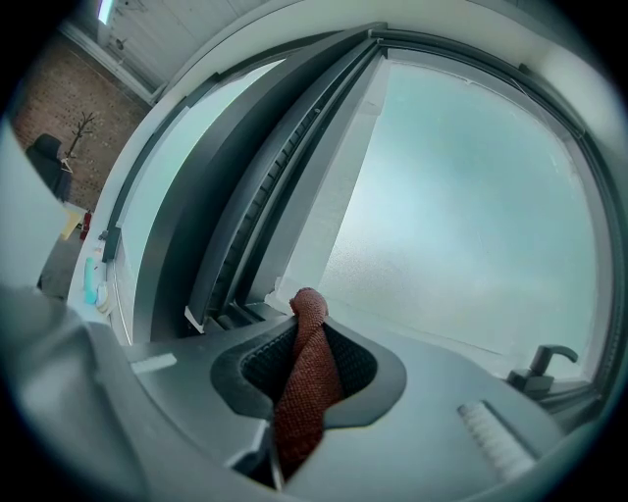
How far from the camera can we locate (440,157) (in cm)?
15.9

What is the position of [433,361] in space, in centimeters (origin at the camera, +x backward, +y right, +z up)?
(-11.2, 13.2, -12.8)

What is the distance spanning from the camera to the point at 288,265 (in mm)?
186

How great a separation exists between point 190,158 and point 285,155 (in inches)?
4.31

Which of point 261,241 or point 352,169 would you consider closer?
point 261,241

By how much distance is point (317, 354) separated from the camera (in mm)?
78

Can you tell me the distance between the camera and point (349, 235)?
0.568 feet

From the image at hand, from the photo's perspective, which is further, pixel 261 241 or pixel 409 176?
pixel 409 176

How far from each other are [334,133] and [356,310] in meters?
0.231

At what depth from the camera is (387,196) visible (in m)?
0.171

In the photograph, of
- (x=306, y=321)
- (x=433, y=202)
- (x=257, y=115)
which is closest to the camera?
(x=306, y=321)

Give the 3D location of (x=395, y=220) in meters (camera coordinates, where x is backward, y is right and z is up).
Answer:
(-0.162, 0.098, 0.031)

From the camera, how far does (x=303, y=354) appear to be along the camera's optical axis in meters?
0.079

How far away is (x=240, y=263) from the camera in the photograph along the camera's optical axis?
0.411ft

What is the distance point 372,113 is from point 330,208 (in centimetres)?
21.5

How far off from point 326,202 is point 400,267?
0.121 meters

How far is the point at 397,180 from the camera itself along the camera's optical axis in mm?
171

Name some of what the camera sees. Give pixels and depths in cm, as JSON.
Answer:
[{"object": "cloth", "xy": [306, 377], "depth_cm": 6.7}]
